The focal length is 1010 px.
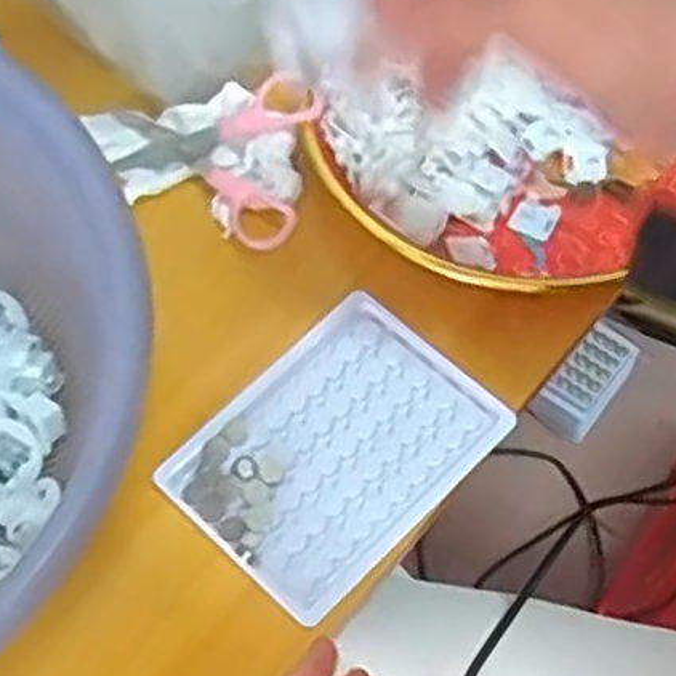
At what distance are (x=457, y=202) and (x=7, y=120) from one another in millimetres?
205

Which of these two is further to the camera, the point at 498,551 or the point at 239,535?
the point at 498,551

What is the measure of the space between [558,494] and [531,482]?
2.7 cm

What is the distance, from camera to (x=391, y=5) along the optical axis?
0.31m

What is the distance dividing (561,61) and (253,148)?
23.5cm

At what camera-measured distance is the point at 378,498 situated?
0.43 metres

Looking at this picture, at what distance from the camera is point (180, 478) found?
431mm

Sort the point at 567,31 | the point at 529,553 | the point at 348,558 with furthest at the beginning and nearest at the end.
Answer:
the point at 529,553, the point at 348,558, the point at 567,31

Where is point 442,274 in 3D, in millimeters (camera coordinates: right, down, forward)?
(47, -26, 460)

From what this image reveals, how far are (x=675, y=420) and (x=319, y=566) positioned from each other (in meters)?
0.67

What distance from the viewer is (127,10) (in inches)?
20.39

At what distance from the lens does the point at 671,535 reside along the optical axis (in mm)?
786

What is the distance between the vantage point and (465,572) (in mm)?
907

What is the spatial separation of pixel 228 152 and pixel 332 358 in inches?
4.70

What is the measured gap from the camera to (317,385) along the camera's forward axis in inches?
17.92

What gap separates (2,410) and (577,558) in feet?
2.16

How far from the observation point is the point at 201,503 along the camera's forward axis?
0.42 metres

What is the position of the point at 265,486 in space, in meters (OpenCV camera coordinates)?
(-0.031, 0.064, 0.429)

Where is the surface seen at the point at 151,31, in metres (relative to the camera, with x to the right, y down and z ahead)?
(-0.090, -0.146, 0.522)

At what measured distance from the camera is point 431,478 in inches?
17.08

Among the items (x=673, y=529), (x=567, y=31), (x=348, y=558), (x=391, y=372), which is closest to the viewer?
(x=567, y=31)

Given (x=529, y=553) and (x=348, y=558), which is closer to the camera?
(x=348, y=558)

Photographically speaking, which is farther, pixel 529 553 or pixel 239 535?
pixel 529 553
